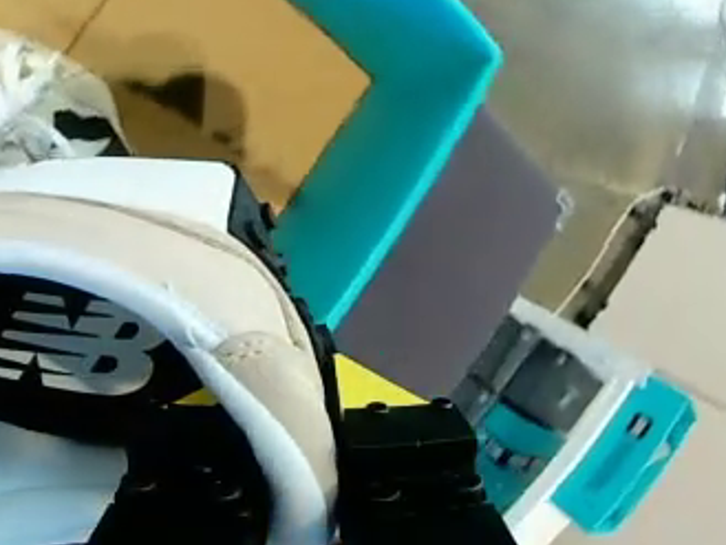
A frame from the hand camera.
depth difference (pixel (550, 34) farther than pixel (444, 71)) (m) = 1.2
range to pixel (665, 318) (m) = 1.8
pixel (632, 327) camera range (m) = 1.9
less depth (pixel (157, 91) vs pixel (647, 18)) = pixel (157, 91)
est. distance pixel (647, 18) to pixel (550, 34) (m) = 0.9
